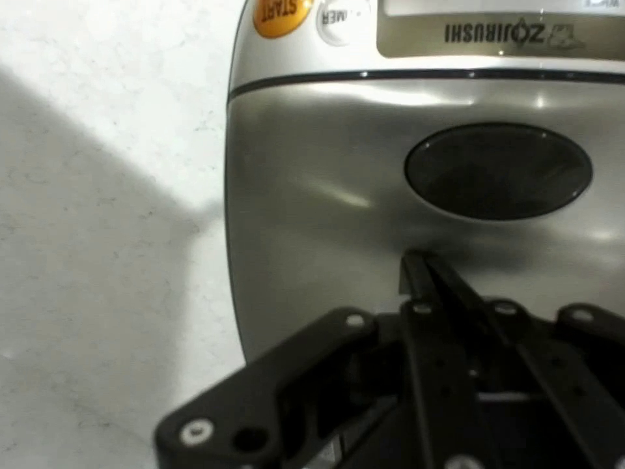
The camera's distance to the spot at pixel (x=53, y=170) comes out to 43 cm.
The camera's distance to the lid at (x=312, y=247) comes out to 19 cm.
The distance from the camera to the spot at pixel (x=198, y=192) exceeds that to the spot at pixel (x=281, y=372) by 31 cm.
